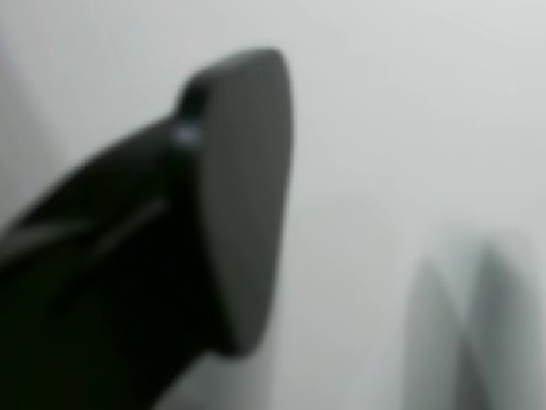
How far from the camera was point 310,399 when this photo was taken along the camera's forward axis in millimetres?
173

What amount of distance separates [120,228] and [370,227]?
0.09m

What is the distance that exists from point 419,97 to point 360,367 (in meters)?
0.06

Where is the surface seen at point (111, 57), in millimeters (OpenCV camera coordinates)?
(-36, -34, 179)

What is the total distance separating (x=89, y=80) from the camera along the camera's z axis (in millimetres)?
180

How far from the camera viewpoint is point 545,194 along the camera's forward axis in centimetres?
15.4

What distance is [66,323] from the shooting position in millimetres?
77

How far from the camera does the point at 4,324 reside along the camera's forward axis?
0.232 feet

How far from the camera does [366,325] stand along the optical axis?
6.61 inches

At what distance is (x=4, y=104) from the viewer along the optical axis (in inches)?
7.34

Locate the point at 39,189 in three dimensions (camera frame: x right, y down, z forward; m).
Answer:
(-0.052, -0.004, 0.186)

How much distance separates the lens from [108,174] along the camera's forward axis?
89 millimetres

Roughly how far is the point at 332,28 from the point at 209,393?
3.45 inches

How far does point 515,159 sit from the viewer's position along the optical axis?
0.15m

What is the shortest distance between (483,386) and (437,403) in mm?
11

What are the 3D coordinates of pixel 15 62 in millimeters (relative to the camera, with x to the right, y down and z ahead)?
(-58, -33, 185)
